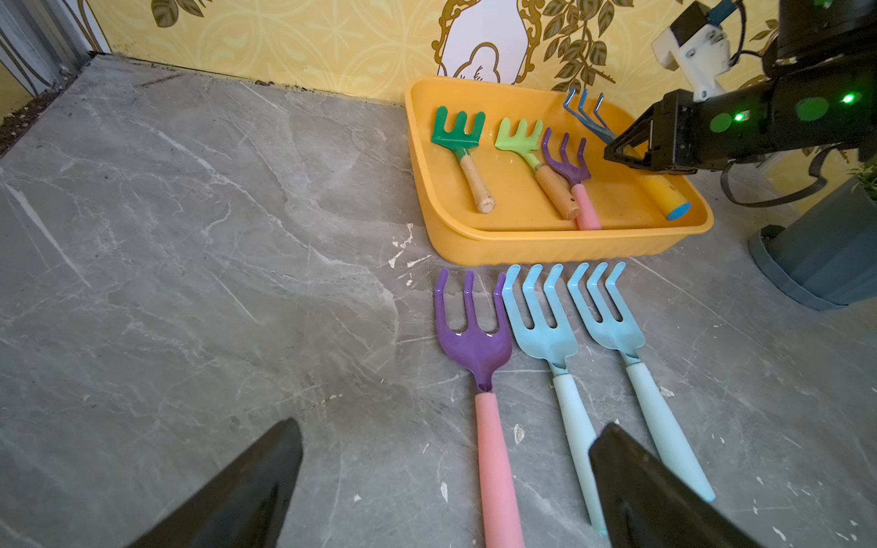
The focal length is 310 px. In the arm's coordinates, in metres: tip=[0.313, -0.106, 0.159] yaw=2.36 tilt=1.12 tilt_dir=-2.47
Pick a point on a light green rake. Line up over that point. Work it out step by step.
Light green rake: at (520, 139)
Where the gripper would land: (391, 477)
Offset right in the image ≈ 0.150 m
Offset up in the image ≈ 0.394 m
Image right, in the arm's axes = (cos(yaw), sin(yaw)) = (cos(2.36), sin(2.36)) = (-0.710, 0.704)
Image up, in the arm's axes = (-sin(yaw), cos(yaw)) = (-0.704, -0.710)
Move = offset right × image right + offset up × image up = 0.150 × (-0.710, 0.704) + 0.394 × (-0.704, -0.710) = (-0.384, -0.174) m
Target = tip + move = (0.313, -0.106) + (-0.384, -0.174) = (-0.071, -0.280) m
Length of the move = √((-0.384)² + (-0.174)²) = 0.422 m
Lined up before moving (within 0.02 m)? 0.422 ≥ 0.02, so no
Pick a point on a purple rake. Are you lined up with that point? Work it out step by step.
Purple rake: at (565, 166)
Where the gripper would land: (391, 477)
Offset right in the image ≈ 0.218 m
Offset up in the image ≈ 0.358 m
Image right, in the arm's axes = (cos(yaw), sin(yaw)) = (cos(2.36), sin(2.36)) = (-0.710, 0.704)
Image up, in the arm's axes = (-sin(yaw), cos(yaw)) = (-0.704, -0.710)
Move = offset right × image right + offset up × image up = 0.218 × (-0.710, 0.704) + 0.358 × (-0.704, -0.710) = (-0.407, -0.101) m
Target = tip + move = (0.313, -0.106) + (-0.407, -0.101) = (-0.094, -0.207) m
Length of the move = √((-0.407)² + (-0.101)²) = 0.419 m
Lined up (within 0.02 m)? 0.419 ≥ 0.02, so no
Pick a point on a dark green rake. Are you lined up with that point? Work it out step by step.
Dark green rake: at (458, 137)
Where the gripper would land: (391, 477)
Offset right in the image ≈ 0.056 m
Offset up in the image ≈ 0.372 m
Image right, in the arm's axes = (cos(yaw), sin(yaw)) = (cos(2.36), sin(2.36)) = (-0.710, 0.704)
Image up, in the arm's axes = (-sin(yaw), cos(yaw)) = (-0.704, -0.710)
Move = offset right × image right + offset up × image up = 0.056 × (-0.710, 0.704) + 0.372 × (-0.704, -0.710) = (-0.302, -0.225) m
Target = tip + move = (0.313, -0.106) + (-0.302, -0.225) = (0.011, -0.331) m
Length of the move = √((-0.302)² + (-0.225)²) = 0.377 m
Lined up (within 0.02 m)? 0.377 ≥ 0.02, so no
